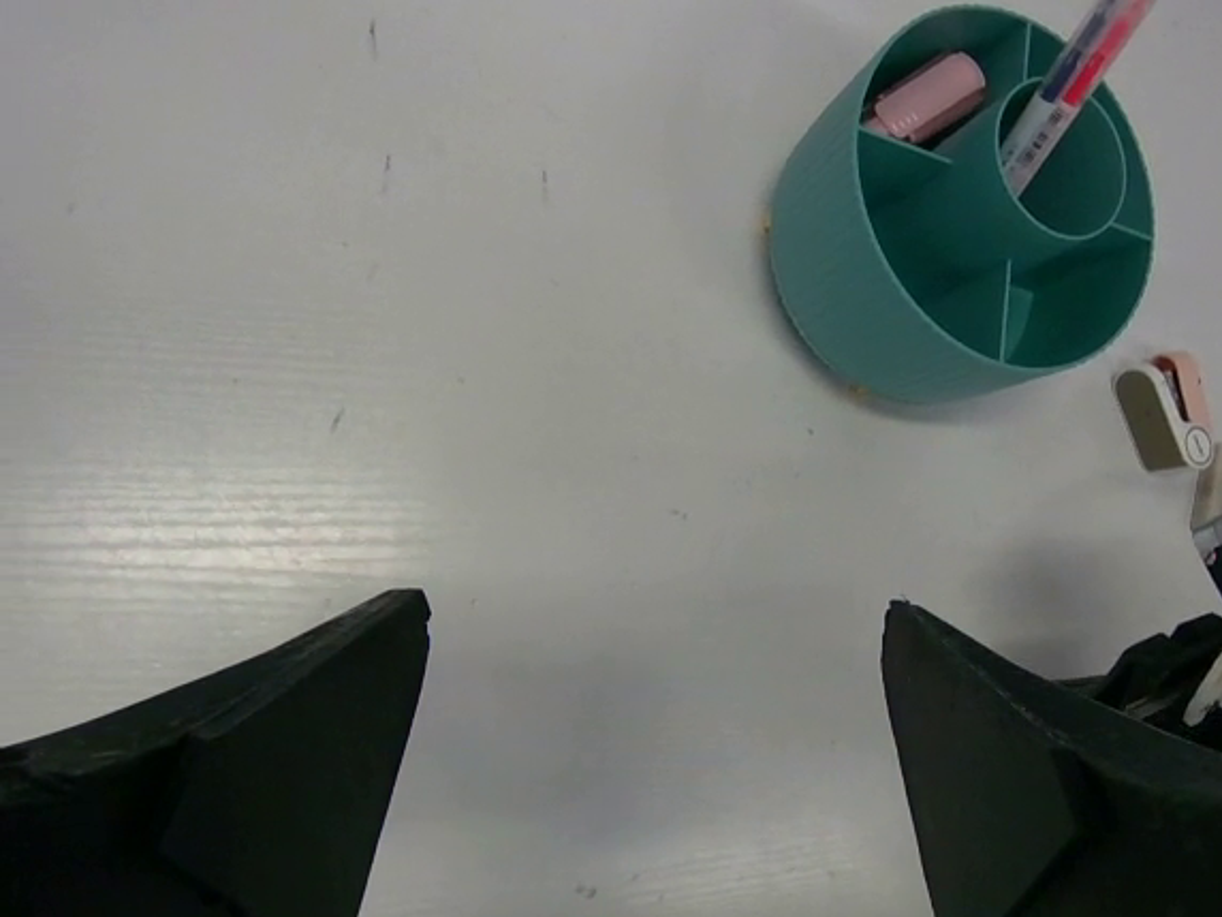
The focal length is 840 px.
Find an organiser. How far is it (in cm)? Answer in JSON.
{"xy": [932, 287], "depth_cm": 35.5}
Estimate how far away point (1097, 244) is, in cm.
35.8
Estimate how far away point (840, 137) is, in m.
0.311
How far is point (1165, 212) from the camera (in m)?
0.489
